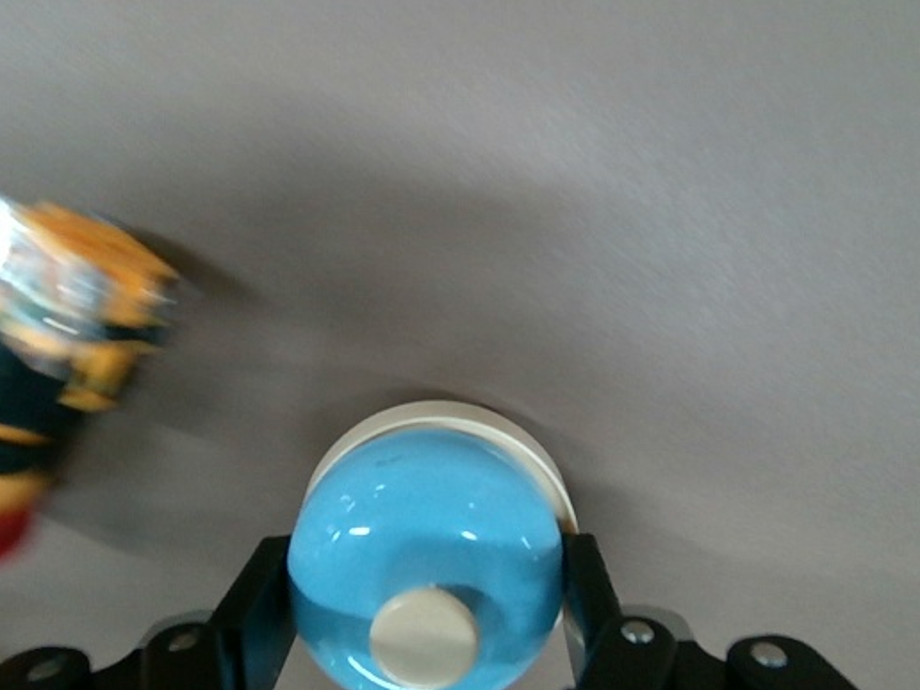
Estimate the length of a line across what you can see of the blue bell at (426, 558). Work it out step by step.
True size ≈ 5.3 cm
Opposite edges: (291, 541), (562, 576)
Apparent size = √((562 - 291)² + (576 - 541)²) = 273 px
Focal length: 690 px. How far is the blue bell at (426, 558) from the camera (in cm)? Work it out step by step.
Distance = focal length × true size / apparent size = 690 × 5.3 / 273 = 13.4 cm
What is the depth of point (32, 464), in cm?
14.3
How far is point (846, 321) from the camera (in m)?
0.165
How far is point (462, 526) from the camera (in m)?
0.127
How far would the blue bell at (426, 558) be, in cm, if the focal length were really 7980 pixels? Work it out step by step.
Distance = focal length × true size / apparent size = 7980 × 5.3 / 273 = 154.9 cm
